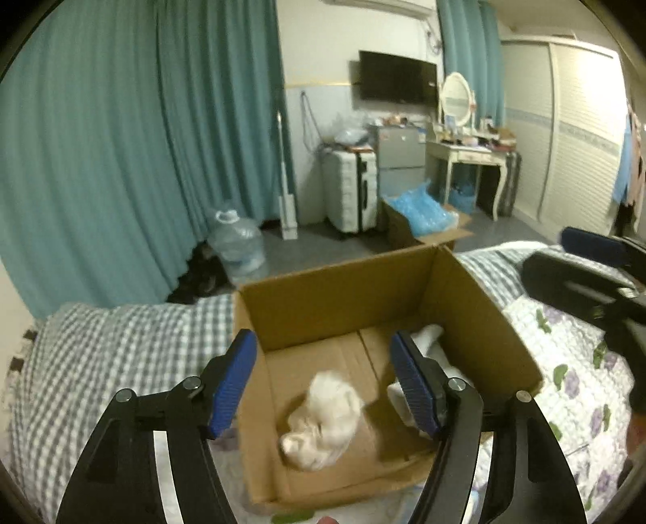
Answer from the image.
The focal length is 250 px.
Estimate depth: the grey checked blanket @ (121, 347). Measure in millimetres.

278mm

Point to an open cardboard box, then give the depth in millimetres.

(331, 298), 254mm

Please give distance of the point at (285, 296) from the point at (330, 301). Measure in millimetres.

49mm

